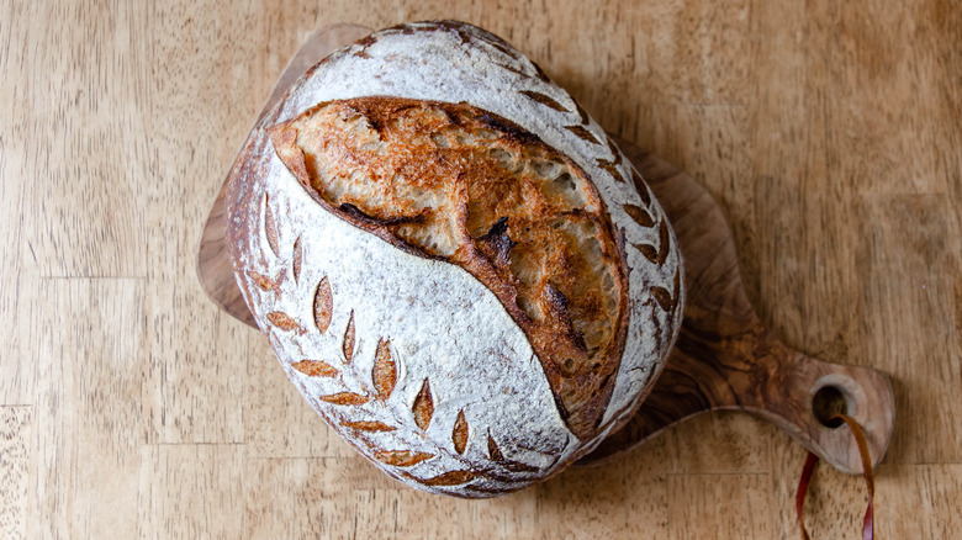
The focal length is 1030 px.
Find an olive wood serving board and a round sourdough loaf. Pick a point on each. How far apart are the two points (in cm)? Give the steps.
Olive wood serving board: pixel (706, 331), depth ≈ 57.7 cm
Round sourdough loaf: pixel (452, 258), depth ≈ 45.7 cm
Offset in the image plane ≈ 14.5 cm
Depth offset = 57.7 - 45.7 = 12.0 cm
Distance = √(offset in the image plane² + depth offset²) = √(14.5² + 12.0²) = 18.8 cm
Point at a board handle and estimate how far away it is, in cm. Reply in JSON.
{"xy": [824, 398], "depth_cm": 59.2}
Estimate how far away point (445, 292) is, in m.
0.459
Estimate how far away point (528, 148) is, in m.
0.472
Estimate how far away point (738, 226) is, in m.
0.595
